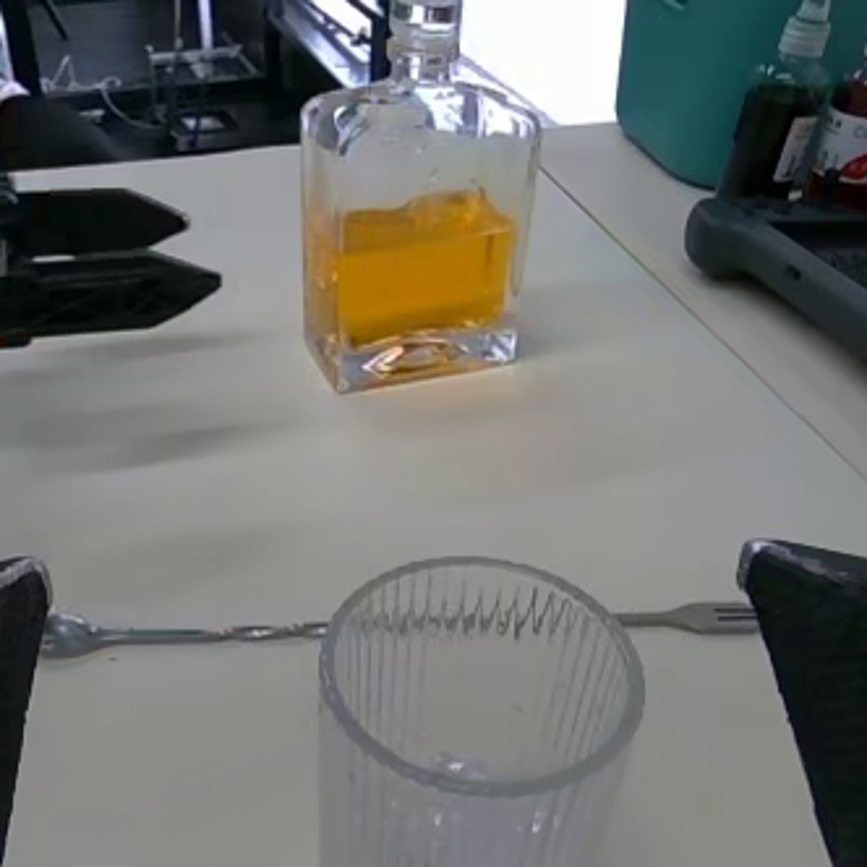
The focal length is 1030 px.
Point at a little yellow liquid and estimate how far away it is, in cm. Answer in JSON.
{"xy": [413, 275], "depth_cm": 43.8}
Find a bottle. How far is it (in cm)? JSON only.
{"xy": [784, 103], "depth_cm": 52.8}
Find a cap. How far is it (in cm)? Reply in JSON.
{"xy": [808, 27], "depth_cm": 51.3}
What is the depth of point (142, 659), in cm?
33.8
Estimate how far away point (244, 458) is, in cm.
42.6
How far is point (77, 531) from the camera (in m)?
0.39
